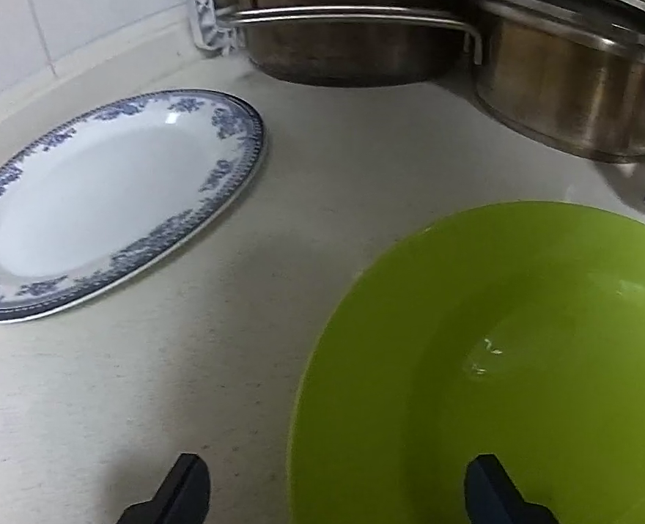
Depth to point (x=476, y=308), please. Approx. 15.0 cm.
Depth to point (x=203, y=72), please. Approx. 36.0 cm.
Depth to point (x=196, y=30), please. Approx. 35.5 cm.
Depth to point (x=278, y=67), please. Approx. 31.4 cm.
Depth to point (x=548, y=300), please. Approx. 15.6 cm.
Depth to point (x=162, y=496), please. Approx. 8.3 cm.
